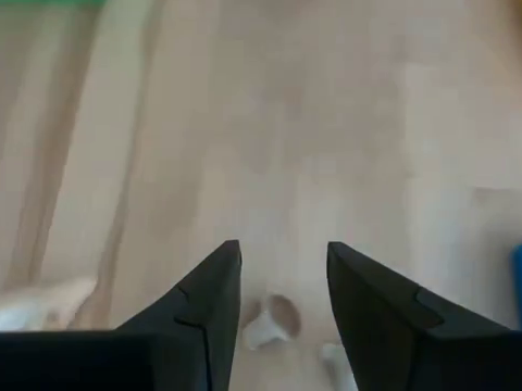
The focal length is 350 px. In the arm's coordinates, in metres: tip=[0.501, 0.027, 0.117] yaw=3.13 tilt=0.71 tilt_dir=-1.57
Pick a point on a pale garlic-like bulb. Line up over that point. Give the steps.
Pale garlic-like bulb: at (269, 324)
Spot straight below the gripper: (270, 291)
Offset right in the image ≈ -0.001 m
Offset up in the image ≈ -0.019 m
Image right, in the arm's axes = (cos(yaw), sin(yaw)) = (cos(3.13), sin(3.13)) = (-1.000, 0.012)
Image up, in the arm's axes = (-sin(yaw), cos(yaw)) = (-0.012, -1.000)
Move = offset right · image right + offset up · image up = -0.001 · (-1.000, 0.012) + (-0.019) · (-0.012, -1.000) = (0.001, 0.019) m
New position = tip + move = (0.501, 0.027) + (0.001, 0.019) = (0.502, 0.046) m
Distance to move = √(0.001² + 0.019²) = 0.019 m
Lined up already (within 0.02 m)? 0.019 < 0.02, so yes
